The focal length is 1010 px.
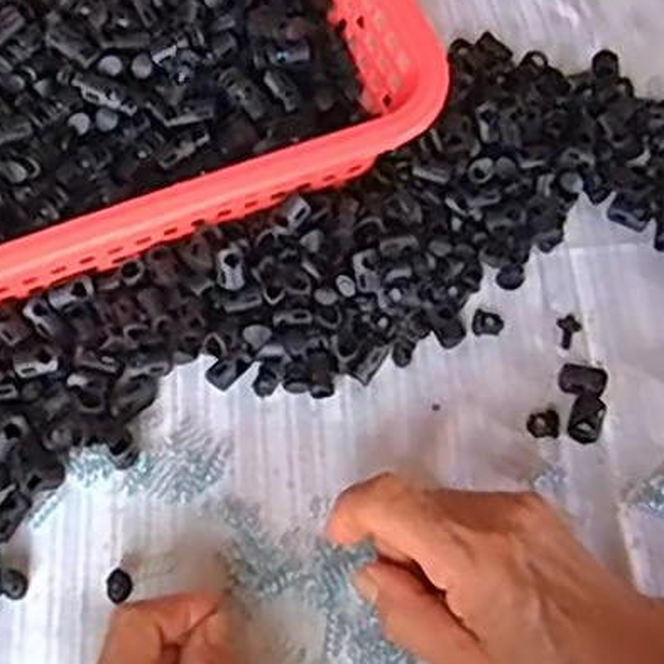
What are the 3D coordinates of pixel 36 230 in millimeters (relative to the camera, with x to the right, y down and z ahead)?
(-130, -45, 439)

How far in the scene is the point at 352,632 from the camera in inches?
16.33

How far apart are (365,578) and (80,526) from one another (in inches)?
4.90

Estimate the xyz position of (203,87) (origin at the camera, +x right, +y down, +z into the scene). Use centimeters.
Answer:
(-6.0, -11.4, 46.2)

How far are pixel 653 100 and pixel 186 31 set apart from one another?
24.1cm

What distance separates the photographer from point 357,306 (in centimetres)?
45.8

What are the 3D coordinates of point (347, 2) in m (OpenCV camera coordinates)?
(0.007, -0.160, 0.481)

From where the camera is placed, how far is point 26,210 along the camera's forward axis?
44.1cm

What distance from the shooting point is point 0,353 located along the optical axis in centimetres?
44.0

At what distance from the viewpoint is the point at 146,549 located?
428 mm

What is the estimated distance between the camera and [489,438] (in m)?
0.450

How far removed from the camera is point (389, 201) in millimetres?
466

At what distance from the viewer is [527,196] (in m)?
0.485

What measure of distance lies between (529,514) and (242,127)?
0.668ft

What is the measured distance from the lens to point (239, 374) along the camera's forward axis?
1.485 feet

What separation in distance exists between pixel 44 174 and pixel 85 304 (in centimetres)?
6.3
